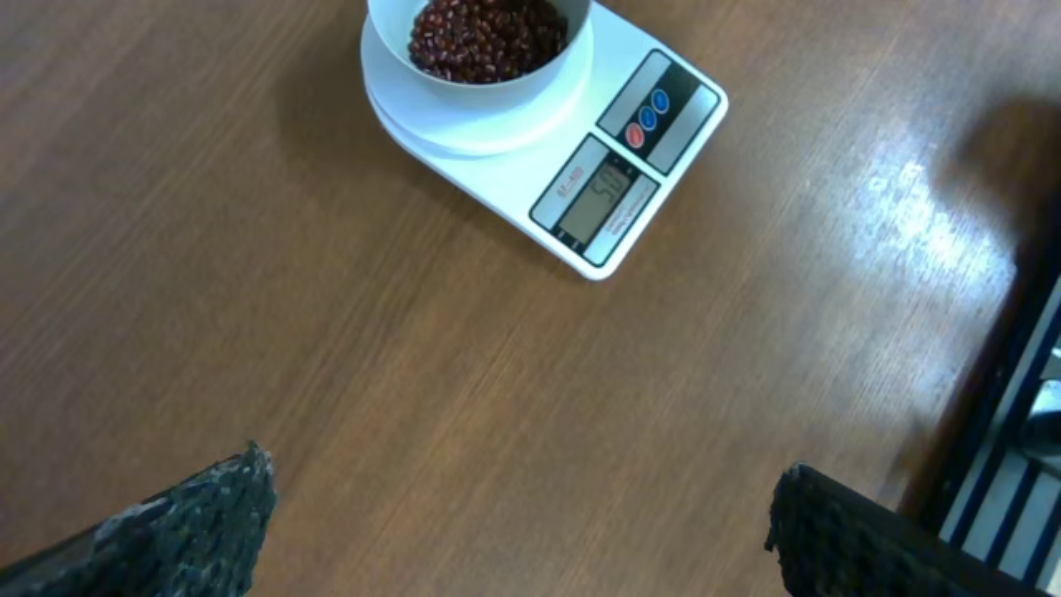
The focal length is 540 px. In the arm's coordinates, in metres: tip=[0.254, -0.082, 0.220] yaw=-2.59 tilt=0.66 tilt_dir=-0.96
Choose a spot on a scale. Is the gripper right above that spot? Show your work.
Scale: pixel (572, 158)
Going straight down, the gripper lands at: (545, 434)
Offset right in the picture ≈ 0.016 m
Offset up in the picture ≈ 0.166 m
Picture right, in the arm's axes = (cos(yaw), sin(yaw)) = (cos(-2.59), sin(-2.59)) = (-0.852, -0.524)
Picture up, in the arm's axes = (-sin(yaw), cos(yaw)) = (0.524, -0.852)
Move = offset right × picture right + offset up × picture up = 0.016 × (-0.852, -0.524) + 0.166 × (0.524, -0.852) = (0.073, -0.150) m
New position = tip + move = (0.254, -0.082) + (0.073, -0.150) = (0.327, -0.232) m
Length of the move = √(0.073² + (-0.150)²) = 0.167 m
Lined up (within 0.02 m)? 0.167 ≥ 0.02, so no
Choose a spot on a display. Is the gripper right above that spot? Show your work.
Display: pixel (605, 189)
Going straight down, the gripper lands at: (545, 434)
Offset right in the picture ≈ 0.036 m
Offset up in the picture ≈ 0.147 m
Picture right, in the arm's axes = (cos(yaw), sin(yaw)) = (cos(-2.59), sin(-2.59)) = (-0.852, -0.524)
Picture up, in the arm's axes = (-sin(yaw), cos(yaw)) = (0.524, -0.852)
Move = offset right × picture right + offset up × picture up = 0.036 × (-0.852, -0.524) + 0.147 × (0.524, -0.852) = (0.046, -0.144) m
New position = tip + move = (0.254, -0.082) + (0.046, -0.144) = (0.300, -0.226) m
Length of the move = √(0.046² + (-0.144)²) = 0.151 m
Lined up (within 0.02 m)? 0.151 ≥ 0.02, so no
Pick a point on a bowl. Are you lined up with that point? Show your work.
Bowl: pixel (518, 88)
Going straight down, the gripper lands at: (545, 434)
Offset right in the picture ≈ -0.014 m
Offset up in the picture ≈ 0.180 m
Picture right, in the arm's axes = (cos(yaw), sin(yaw)) = (cos(-2.59), sin(-2.59)) = (-0.852, -0.524)
Picture up, in the arm's axes = (-sin(yaw), cos(yaw)) = (0.524, -0.852)
Move = offset right × picture right + offset up × picture up = -0.014 × (-0.852, -0.524) + 0.180 × (0.524, -0.852) = (0.106, -0.146) m
New position = tip + move = (0.254, -0.082) + (0.106, -0.146) = (0.360, -0.228) m
Length of the move = √(0.106² + (-0.146)²) = 0.180 m
Lined up (within 0.02 m)? 0.180 ≥ 0.02, so no
